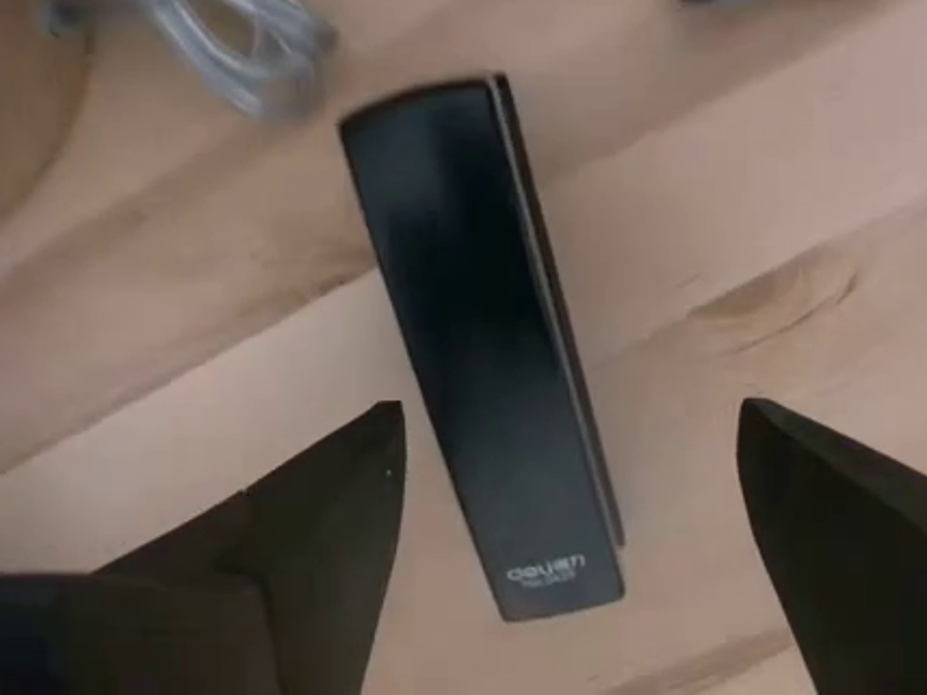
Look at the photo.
**i wonder if the black stapler located at [481, 338] is wider than 0.07 metres
A. No
B. Yes**
A.

**Find the depth of the black stapler located at [481, 338].
A. 0.063 metres
B. 0.127 metres**
B.

